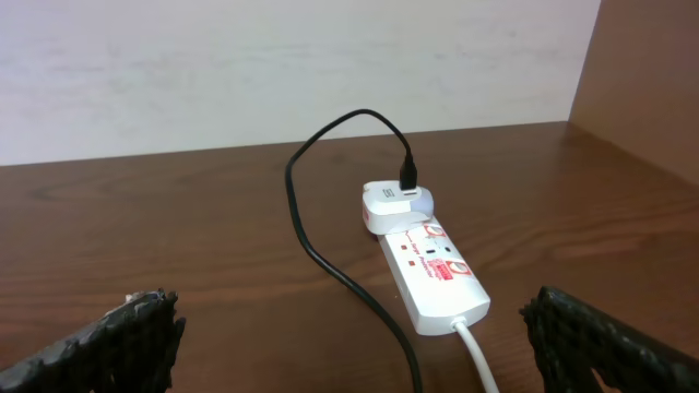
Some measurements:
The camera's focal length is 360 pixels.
Would pushing the socket seen at (438, 277) toward the gripper mean moving it leftward in the camera's view?
yes
If you swept your eyes down from the top edge of the picture, which of the white plug seen at (394, 205) or the socket seen at (438, 277) would you come to first?
the white plug
If the photo were flipped upside down, which of the white plug seen at (394, 205) or the socket seen at (438, 277) would end up nearer the bottom edge?
the white plug
